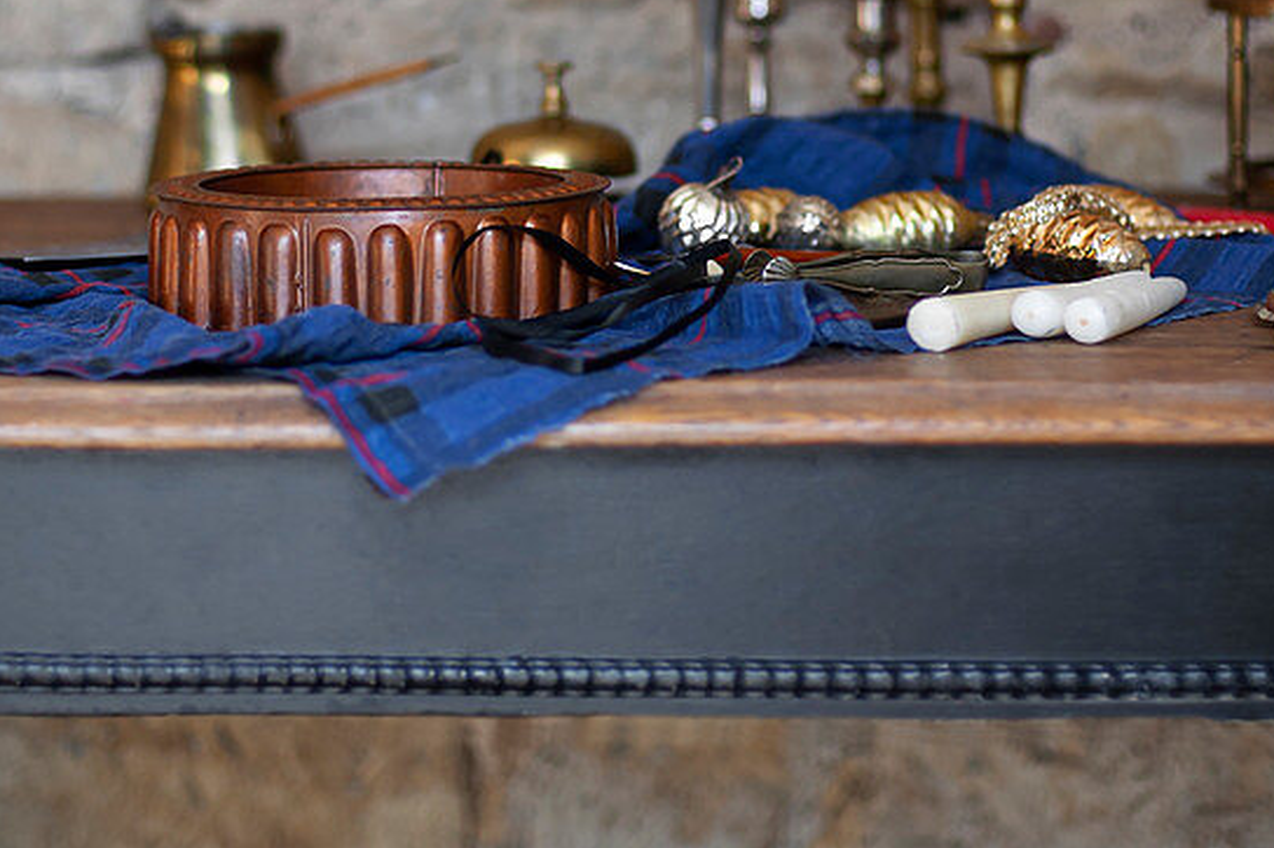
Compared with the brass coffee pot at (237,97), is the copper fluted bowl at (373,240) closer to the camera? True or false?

True.

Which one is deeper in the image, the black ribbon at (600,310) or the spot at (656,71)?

spot at (656,71)

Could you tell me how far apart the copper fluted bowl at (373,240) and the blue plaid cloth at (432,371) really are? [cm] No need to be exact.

9

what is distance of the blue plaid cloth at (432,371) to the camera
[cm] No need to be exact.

112

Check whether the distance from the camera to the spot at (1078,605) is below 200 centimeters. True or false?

True.

